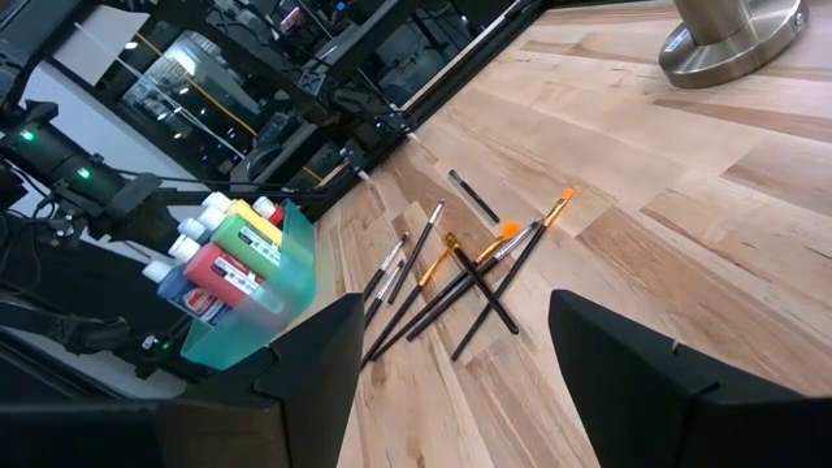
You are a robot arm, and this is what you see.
Is the red bottle @ [215, 271] farther from the left or right edge of the photo?
=> Right
Moving the red bottle @ [215, 271] which way, left or right, would make it more off-centre in the picture?
=> Left
